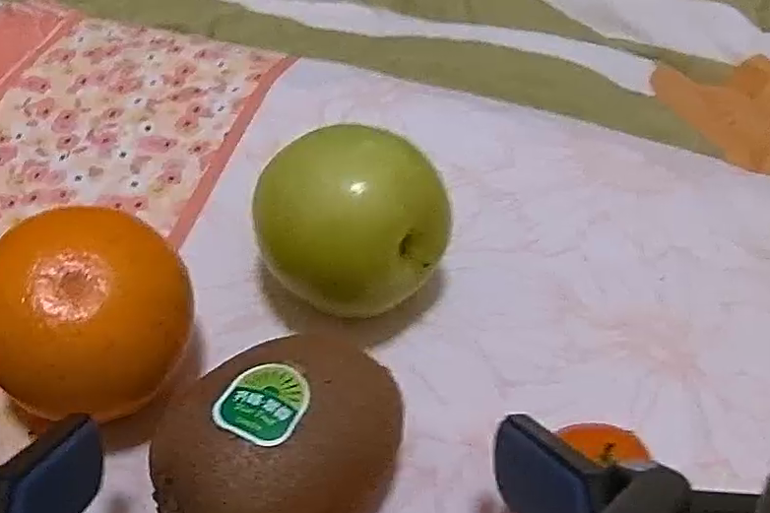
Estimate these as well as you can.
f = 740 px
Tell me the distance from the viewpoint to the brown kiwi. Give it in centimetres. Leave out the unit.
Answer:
14.9
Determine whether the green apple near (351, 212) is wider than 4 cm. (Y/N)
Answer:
Y
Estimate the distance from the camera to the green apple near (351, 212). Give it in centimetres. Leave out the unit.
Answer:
19.2
